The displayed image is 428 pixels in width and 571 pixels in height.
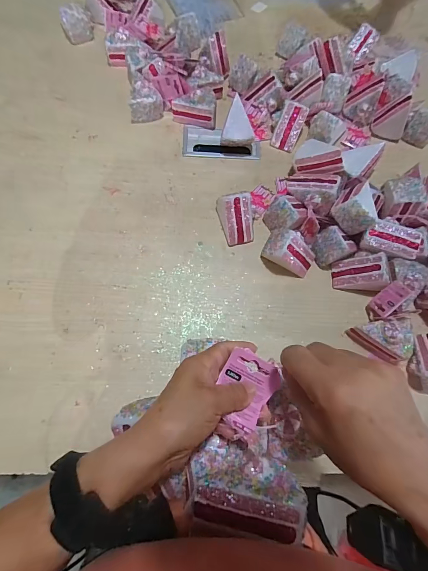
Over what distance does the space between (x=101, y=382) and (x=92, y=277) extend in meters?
0.177

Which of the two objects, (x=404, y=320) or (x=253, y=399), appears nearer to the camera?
(x=253, y=399)

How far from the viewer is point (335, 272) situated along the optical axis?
0.575 m

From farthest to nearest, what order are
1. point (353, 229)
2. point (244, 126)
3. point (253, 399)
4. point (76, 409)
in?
point (244, 126), point (353, 229), point (76, 409), point (253, 399)

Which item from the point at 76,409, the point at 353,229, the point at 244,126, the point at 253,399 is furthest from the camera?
the point at 244,126

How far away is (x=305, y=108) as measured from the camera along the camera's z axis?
62.4 centimetres

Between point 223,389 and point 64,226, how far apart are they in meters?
0.462

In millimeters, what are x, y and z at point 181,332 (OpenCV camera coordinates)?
(-54, 79, 531)

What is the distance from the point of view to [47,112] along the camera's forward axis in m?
0.666

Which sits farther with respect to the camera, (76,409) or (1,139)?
(1,139)

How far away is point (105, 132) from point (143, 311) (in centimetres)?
41.1

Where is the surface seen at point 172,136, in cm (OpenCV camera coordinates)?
(-8.9, -32.5, 66.1)

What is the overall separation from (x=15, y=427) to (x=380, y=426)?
50.7 centimetres

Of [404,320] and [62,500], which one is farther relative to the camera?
[404,320]

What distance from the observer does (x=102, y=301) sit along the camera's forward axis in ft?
1.764

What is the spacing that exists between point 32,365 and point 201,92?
60.3cm

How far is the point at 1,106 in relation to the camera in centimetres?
65.9

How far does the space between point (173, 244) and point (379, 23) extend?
0.930 metres

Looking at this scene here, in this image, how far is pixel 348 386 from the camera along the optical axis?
0.656ft

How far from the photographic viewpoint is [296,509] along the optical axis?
0.860ft

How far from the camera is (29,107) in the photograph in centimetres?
66.6

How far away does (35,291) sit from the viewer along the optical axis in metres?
0.541

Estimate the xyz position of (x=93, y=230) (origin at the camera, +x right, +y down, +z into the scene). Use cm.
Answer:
(-22.5, -10.4, 57.7)
